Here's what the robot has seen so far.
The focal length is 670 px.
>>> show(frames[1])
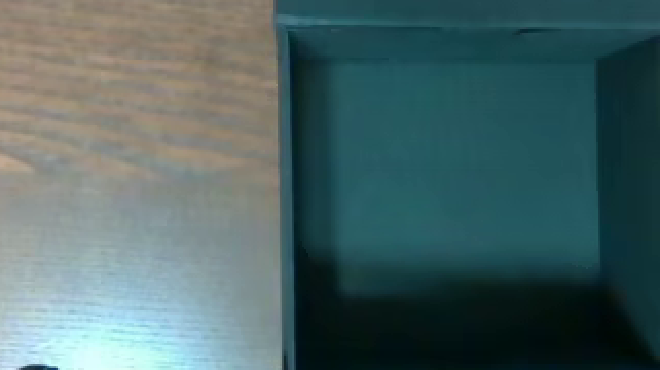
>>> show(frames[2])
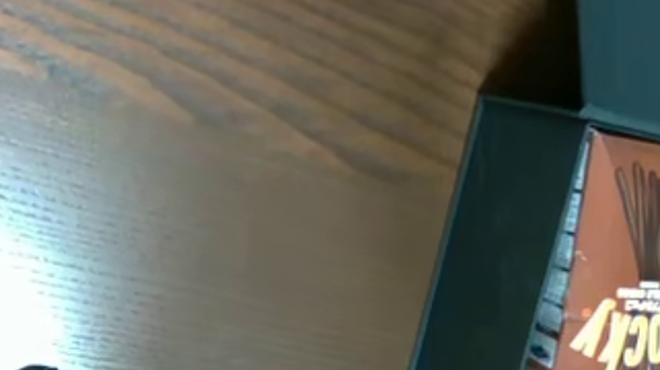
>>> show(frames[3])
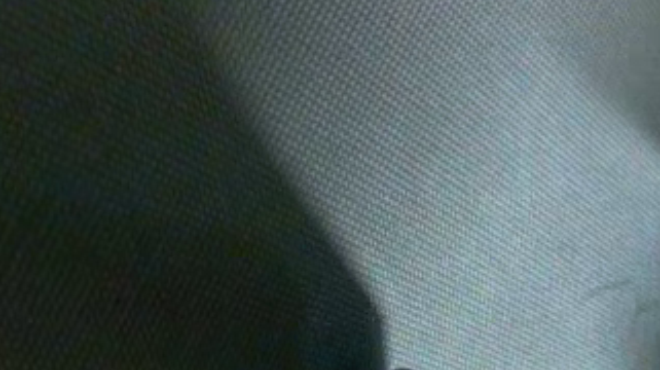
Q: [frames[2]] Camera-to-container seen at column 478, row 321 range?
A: ~299 mm.
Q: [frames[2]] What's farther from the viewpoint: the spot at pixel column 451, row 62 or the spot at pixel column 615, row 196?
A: The spot at pixel column 451, row 62.
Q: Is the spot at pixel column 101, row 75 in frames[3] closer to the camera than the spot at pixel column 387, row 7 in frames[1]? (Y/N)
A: Y.
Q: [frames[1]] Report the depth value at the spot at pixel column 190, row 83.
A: ~394 mm.
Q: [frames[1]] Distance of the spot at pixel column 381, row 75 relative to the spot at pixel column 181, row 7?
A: ~123 mm.
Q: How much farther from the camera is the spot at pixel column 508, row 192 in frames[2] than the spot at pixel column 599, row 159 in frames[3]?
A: 178 mm.
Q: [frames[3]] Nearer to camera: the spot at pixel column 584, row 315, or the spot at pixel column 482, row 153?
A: The spot at pixel column 482, row 153.
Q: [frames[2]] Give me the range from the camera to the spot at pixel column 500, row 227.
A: ~294 mm.
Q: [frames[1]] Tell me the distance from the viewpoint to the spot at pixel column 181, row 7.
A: ~392 mm.
